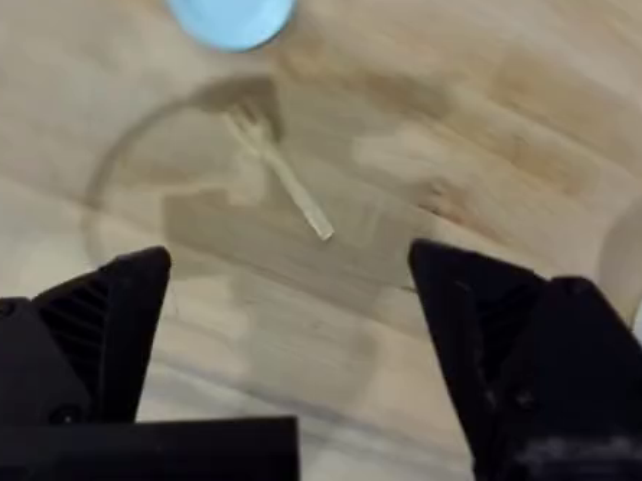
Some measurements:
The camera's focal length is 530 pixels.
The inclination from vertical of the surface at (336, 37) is 90 deg.
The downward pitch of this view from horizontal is 72 deg.
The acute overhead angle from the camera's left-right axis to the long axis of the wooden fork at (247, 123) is 52 deg.
